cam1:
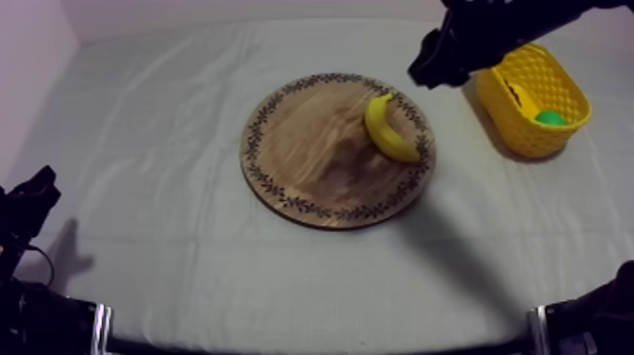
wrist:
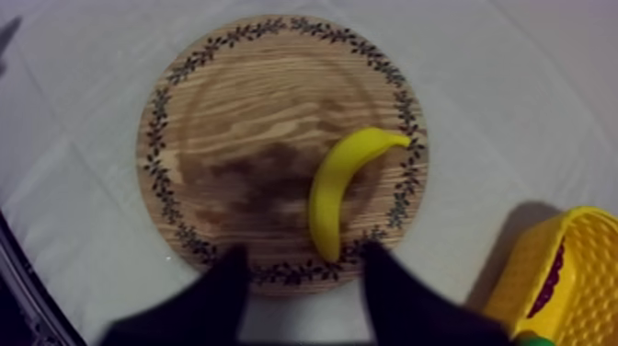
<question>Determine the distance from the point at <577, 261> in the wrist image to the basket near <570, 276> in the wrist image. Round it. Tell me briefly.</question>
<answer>Around 2 cm, point to point.</answer>
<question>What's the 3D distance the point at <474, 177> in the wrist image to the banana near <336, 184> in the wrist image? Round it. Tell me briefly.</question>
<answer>Looks like 17 cm.</answer>
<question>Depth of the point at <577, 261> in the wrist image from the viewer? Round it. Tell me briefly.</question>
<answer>About 36 cm from the camera.</answer>
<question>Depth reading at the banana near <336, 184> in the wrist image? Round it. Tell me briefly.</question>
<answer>Roughly 32 cm.</answer>
